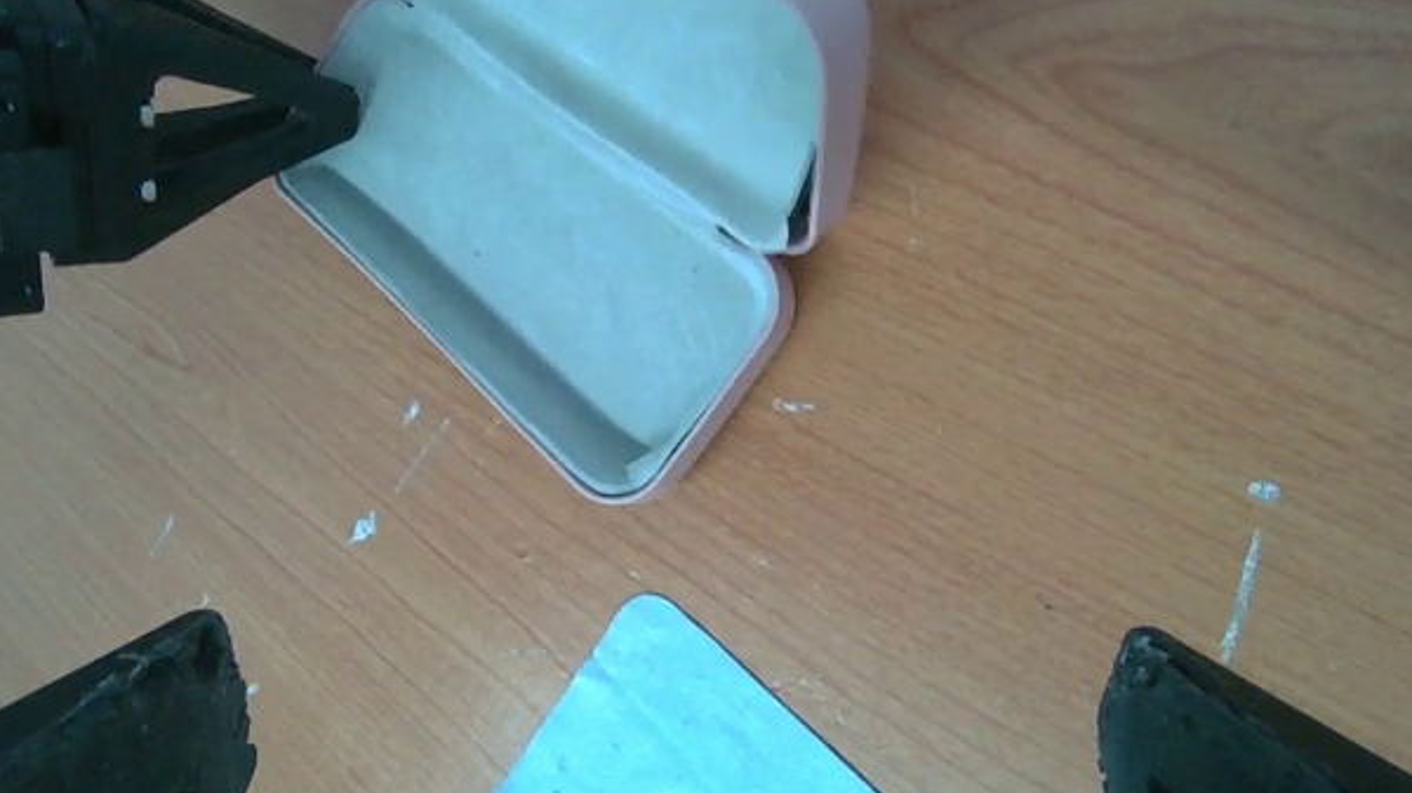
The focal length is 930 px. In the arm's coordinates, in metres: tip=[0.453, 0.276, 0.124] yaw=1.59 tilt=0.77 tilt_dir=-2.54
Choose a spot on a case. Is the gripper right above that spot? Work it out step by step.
Case: pixel (608, 71)
Spot straight below the gripper: (928, 563)
Offset right in the picture: about -0.068 m
Offset up in the picture: about 0.115 m
Picture right, in the arm's axes = (cos(yaw), sin(yaw)) = (cos(1.59), sin(1.59)) = (-0.019, 1.000)
Picture up, in the arm's axes = (-sin(yaw), cos(yaw)) = (-1.000, -0.019)
Move = offset right * picture right + offset up * picture up = -0.068 * (-0.019, 1.000) + 0.115 * (-1.000, -0.019) = (-0.114, -0.070) m
New position = tip + move = (0.453, 0.276) + (-0.114, -0.070) = (0.339, 0.206) m
Length of the move = sqrt((-0.114)^2 + (-0.070)^2) = 0.134 m
Lined up (within 0.02 m)? 0.134 >= 0.02, so no
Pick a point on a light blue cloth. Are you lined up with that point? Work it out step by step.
Light blue cloth: pixel (671, 789)
Spot straight below the gripper: (928, 563)
Offset right in the picture: about -0.063 m
Offset up in the picture: about -0.056 m
Picture right, in the arm's axes = (cos(yaw), sin(yaw)) = (cos(1.59), sin(1.59)) = (-0.019, 1.000)
Picture up, in the arm's axes = (-sin(yaw), cos(yaw)) = (-1.000, -0.019)
Move = offset right * picture right + offset up * picture up = -0.063 * (-0.019, 1.000) + (-0.056) * (-1.000, -0.019) = (0.057, -0.062) m
New position = tip + move = (0.453, 0.276) + (0.057, -0.062) = (0.510, 0.214) m
Length of the move = sqrt(0.057^2 + (-0.062)^2) = 0.084 m
Lined up (within 0.02 m)? 0.084 >= 0.02, so no
